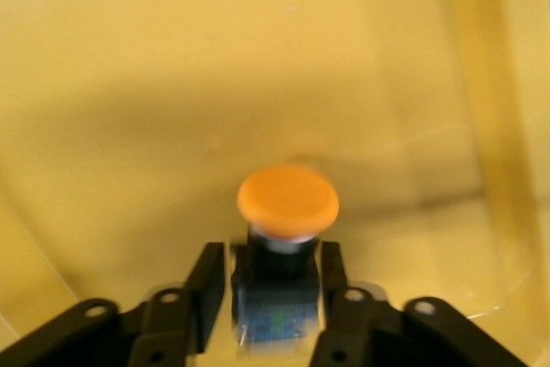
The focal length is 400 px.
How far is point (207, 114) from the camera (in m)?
0.17
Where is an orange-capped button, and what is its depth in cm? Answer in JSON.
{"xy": [287, 204], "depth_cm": 14.5}
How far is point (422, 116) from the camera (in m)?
0.17
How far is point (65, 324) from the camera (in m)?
0.10
